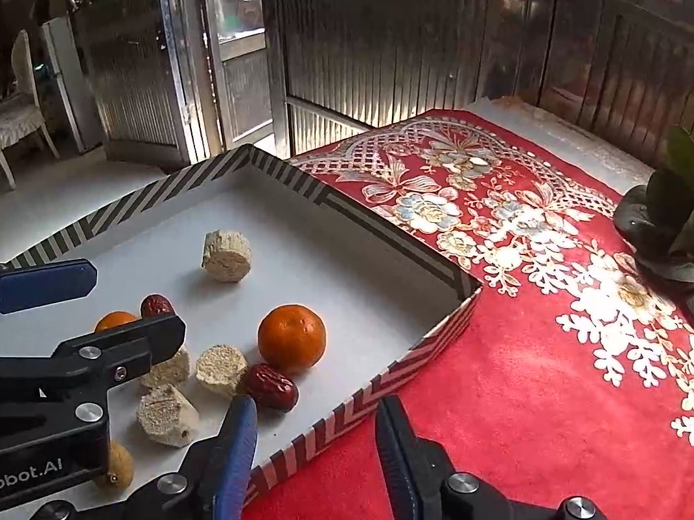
Prompt: In the picture, if the mandarin at <293, 337> slid a little to the right, would the sideways gap between the mandarin at <293, 337> and the round brown fruit at <120, 462> widen?
Response: Yes.

Prompt: As the camera sees it, on which side, left or right, is the round brown fruit at <120, 462> free to be touched without a sideways swipe also catching the mandarin at <293, 337>?
Response: Left.

Prompt: If I poke the red floral cloth at <577, 380> on its right side, will it slide toward the centre of the photo?
Response: Yes.

